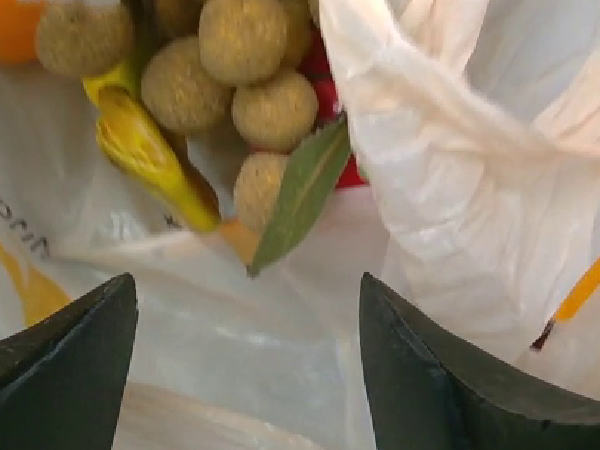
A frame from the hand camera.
<question>If the hand keeps moving straight where it points, how far until the fingertips are level with the fruit at column 242, row 30?
[A] 1.9 inches
[B] 0.9 inches</question>
<answer>[A]</answer>
